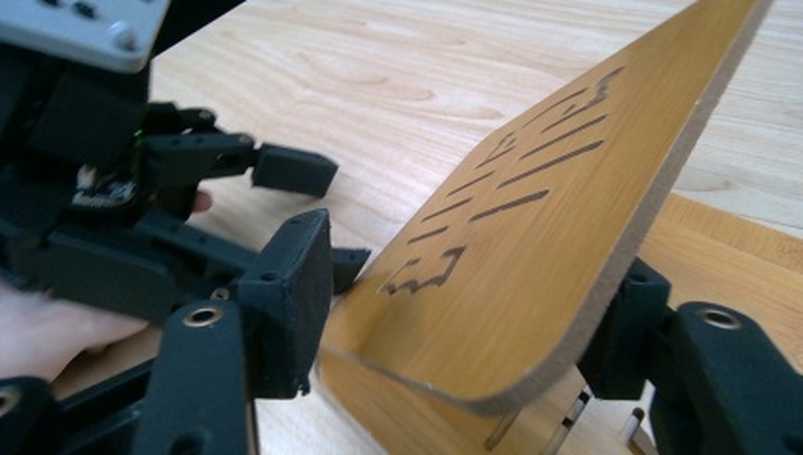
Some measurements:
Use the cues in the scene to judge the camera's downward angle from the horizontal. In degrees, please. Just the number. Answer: 50
